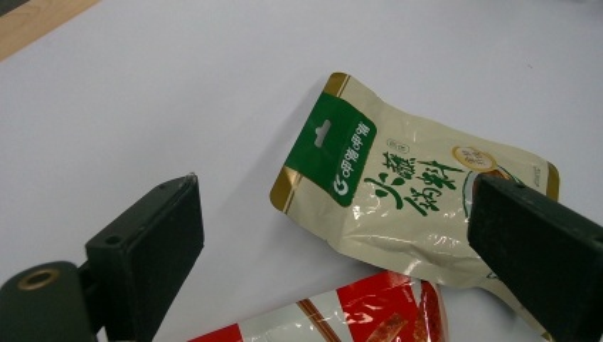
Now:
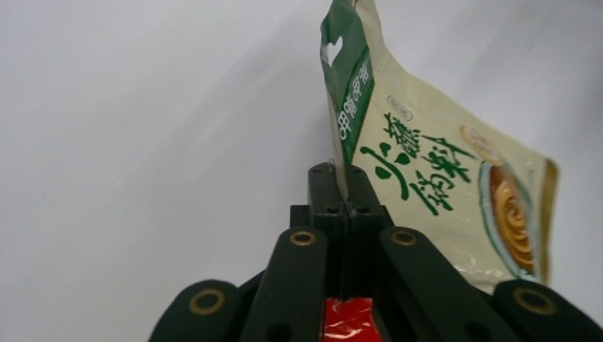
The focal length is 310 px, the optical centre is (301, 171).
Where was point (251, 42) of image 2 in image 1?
[288, 80]
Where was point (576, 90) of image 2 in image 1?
[563, 109]
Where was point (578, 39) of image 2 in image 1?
[562, 65]
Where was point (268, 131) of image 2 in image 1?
hidden
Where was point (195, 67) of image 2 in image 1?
[246, 103]
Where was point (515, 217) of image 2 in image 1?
hidden
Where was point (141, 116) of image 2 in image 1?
[207, 142]
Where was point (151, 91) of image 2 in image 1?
[213, 123]
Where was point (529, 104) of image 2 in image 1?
[522, 122]
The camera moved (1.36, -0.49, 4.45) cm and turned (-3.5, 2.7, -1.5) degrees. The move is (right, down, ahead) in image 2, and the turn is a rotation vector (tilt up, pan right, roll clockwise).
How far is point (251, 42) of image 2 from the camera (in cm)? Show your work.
In image 1: (288, 80)
Lens distortion: small
With the camera's turn undone = (288, 80) rotated by (3.5, -2.7, 1.5) degrees = (276, 58)
Parallax in x = 276 - 251 = 25 px
Pixels from centre = 276 - 301 = -25 px
Depth = (focal length × move right - pixels from centre × move ahead) / parallax = (310 × 1.36 - (-25) × 4.45) / 25 = (421.6 - (-111.25)) / 25 = 532.85 / 25 = 21.3 cm
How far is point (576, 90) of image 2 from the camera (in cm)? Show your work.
In image 1: (563, 109)
Lens distortion: small
With the camera's turn undone = (563, 109) rotated by (3.5, -2.7, 1.5) degrees = (544, 98)
Parallax in x = 544 - 576 = -32 px
Pixels from centre = 544 - 301 = 243 px
Depth = (focal length × move right - pixels from centre × move ahead) / parallax = (310 × 1.36 - 243 × 4.45) / (-32) = (421.6 - 1081.35) / (-32) = -659.75 / (-32) = 20.6 cm
